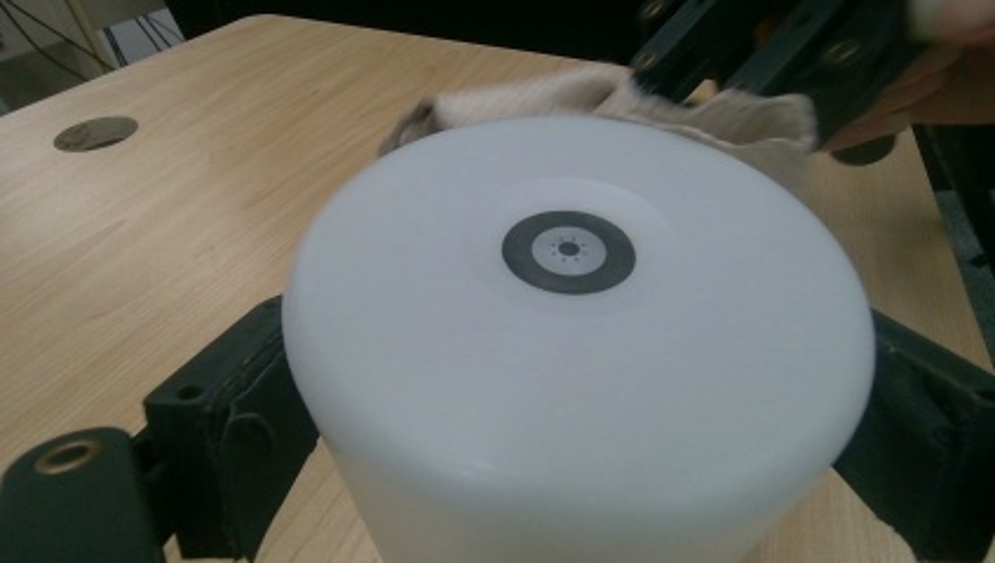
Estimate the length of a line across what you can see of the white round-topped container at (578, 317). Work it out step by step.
True size ~ 7.0 cm
Opposite edges: (287, 340), (871, 340)
Size in pixels = 871 - 287 = 584 px
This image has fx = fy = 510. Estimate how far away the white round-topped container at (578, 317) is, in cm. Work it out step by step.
Distance from the camera = focal length * true size / size in pixels = 510 * 7.0 / 584 = 6.1 cm
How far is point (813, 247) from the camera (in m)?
0.070
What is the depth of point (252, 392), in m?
0.068
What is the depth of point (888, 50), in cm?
12.0
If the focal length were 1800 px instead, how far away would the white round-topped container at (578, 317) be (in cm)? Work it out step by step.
Distance from the camera = focal length * true size / size in pixels = 1800 * 7.0 / 584 = 21.6 cm
